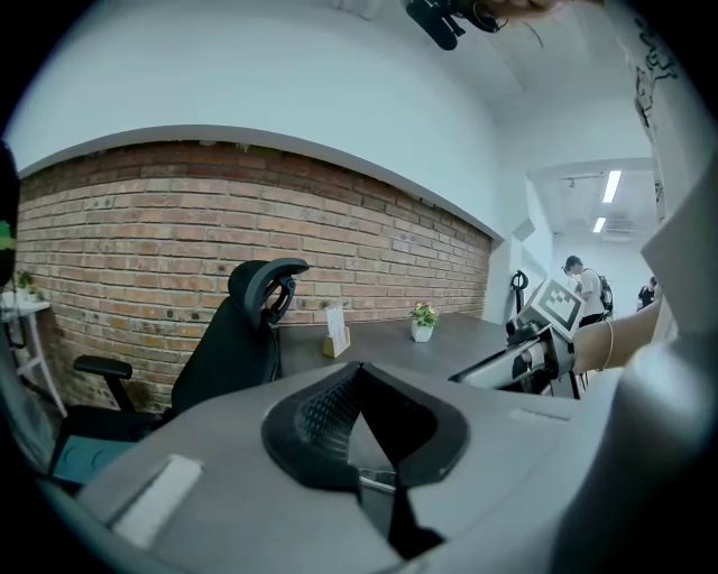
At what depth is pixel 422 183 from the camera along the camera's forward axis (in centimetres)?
68.1

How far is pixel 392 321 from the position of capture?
0.83 m

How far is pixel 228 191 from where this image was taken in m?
0.46

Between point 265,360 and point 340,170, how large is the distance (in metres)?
0.73

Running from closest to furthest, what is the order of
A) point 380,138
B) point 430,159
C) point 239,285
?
point 239,285
point 380,138
point 430,159

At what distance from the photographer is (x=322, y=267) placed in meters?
0.66

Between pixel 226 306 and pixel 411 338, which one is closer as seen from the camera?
pixel 226 306

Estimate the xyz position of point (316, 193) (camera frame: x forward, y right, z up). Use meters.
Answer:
(0.611, -0.178, 0.350)

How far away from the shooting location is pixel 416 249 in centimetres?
88.6

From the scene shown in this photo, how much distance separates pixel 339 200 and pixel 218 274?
1.774ft

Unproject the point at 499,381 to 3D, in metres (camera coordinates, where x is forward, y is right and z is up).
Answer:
(0.133, 0.144, -0.105)

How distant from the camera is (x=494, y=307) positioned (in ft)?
4.27

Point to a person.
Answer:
(585,286)

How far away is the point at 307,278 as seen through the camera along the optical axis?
640 mm

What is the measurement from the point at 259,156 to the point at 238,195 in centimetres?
17.2

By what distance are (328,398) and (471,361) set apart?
57.0cm

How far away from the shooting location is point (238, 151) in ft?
1.46

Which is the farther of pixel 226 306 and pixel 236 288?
pixel 226 306
